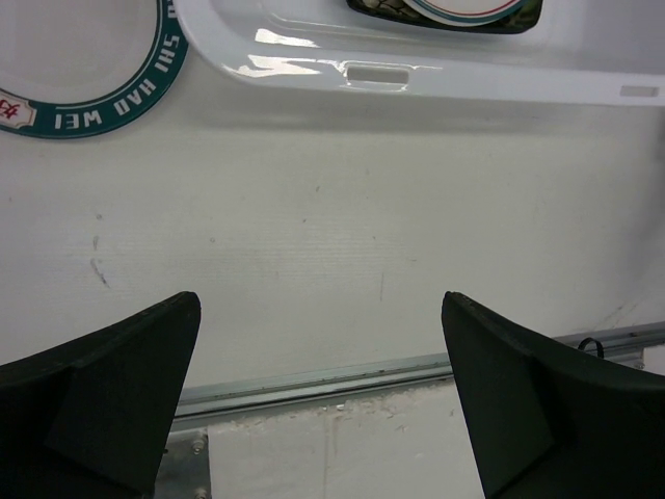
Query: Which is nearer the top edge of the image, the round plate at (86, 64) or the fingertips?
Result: The round plate at (86, 64)
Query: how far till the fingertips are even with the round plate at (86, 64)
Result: 21.5 cm
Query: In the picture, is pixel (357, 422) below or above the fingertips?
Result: Below
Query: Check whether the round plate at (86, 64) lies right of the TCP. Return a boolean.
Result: False
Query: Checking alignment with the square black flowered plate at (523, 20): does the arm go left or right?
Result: Right
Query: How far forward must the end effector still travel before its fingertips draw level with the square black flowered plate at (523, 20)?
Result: 31.4 cm
